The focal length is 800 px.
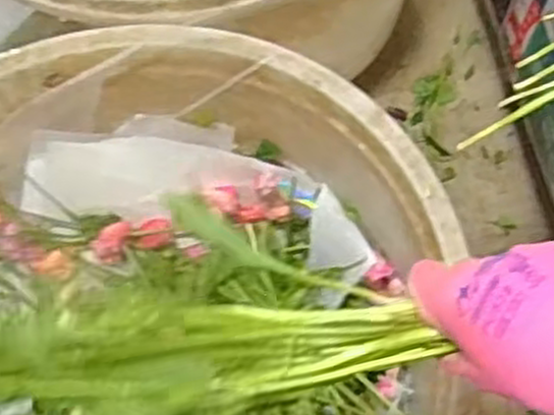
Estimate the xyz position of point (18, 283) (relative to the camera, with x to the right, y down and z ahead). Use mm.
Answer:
(-309, 91, 1162)

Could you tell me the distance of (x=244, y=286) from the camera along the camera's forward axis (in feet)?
3.893

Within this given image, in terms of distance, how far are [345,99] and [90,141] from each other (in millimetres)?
374

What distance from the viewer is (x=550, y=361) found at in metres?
0.352

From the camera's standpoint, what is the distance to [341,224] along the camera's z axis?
3.833 ft

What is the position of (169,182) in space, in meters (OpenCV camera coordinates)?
(-0.137, -0.037, 1.193)

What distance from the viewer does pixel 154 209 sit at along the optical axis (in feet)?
3.953

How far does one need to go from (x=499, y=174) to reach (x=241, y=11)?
667 millimetres

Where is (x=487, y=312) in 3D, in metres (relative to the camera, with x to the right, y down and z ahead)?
(0.098, 0.050, 0.369)

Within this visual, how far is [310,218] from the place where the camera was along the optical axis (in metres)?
1.193

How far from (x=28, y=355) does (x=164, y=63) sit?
0.663m

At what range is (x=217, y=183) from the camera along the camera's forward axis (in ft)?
3.933

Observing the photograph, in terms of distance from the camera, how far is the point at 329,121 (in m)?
0.967

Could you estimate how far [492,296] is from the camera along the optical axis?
37.0cm

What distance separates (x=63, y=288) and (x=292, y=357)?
2.675ft

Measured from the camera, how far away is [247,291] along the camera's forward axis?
3.895ft
